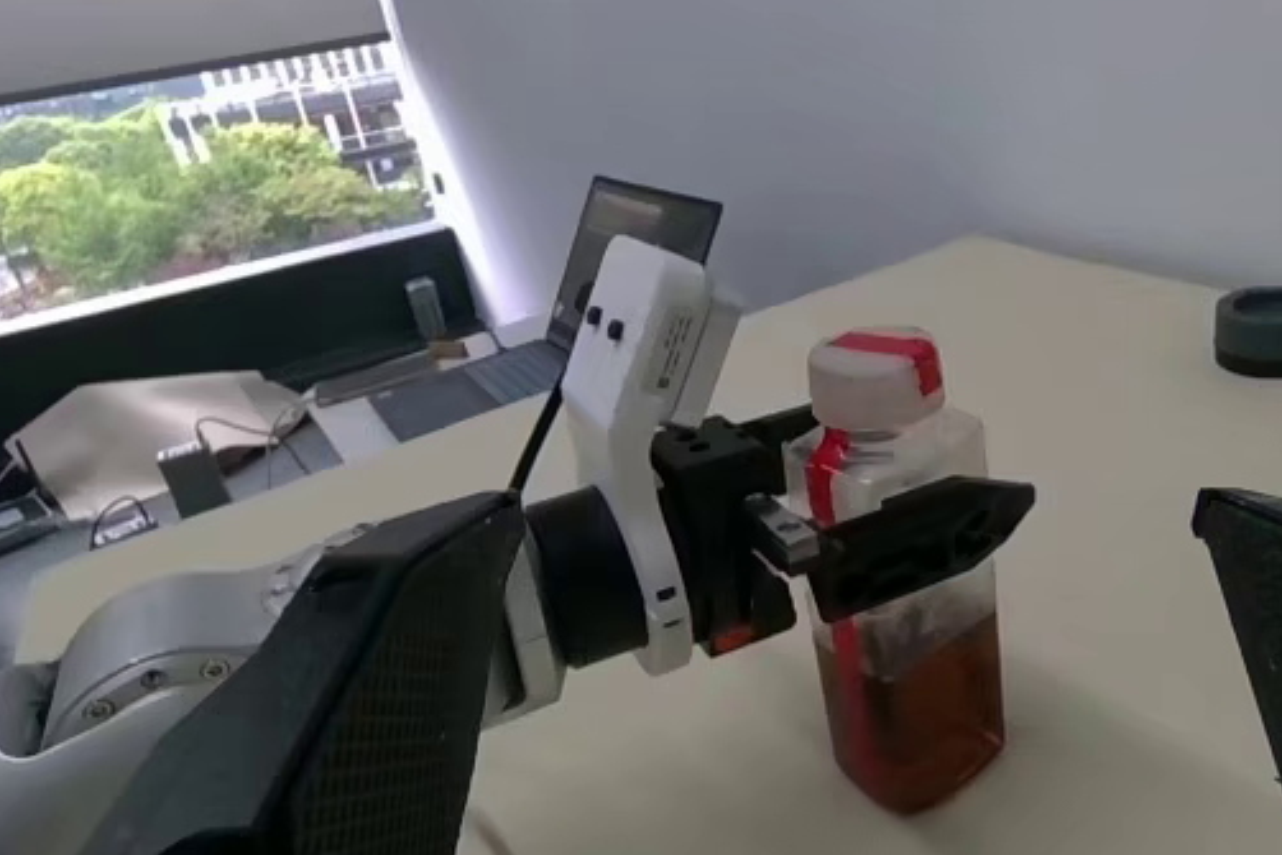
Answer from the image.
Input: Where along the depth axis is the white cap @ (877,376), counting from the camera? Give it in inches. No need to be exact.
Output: 11 in
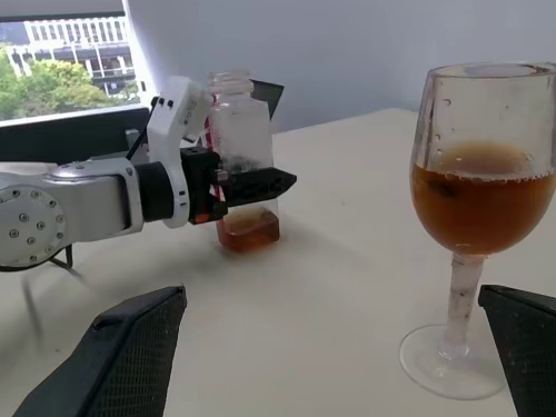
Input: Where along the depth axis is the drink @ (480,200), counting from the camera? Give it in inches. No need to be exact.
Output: 8 in
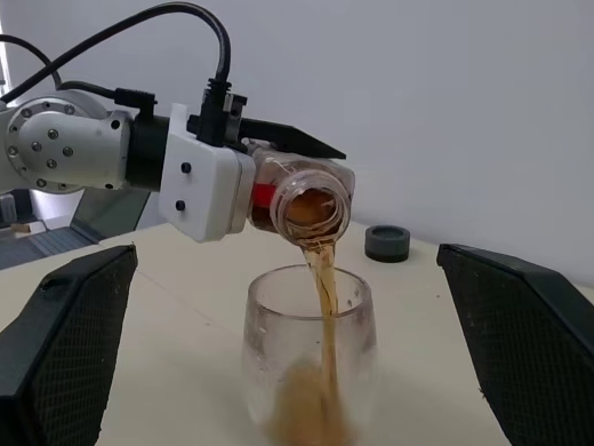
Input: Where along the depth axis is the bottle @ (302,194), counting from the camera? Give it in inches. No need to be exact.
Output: 8 in
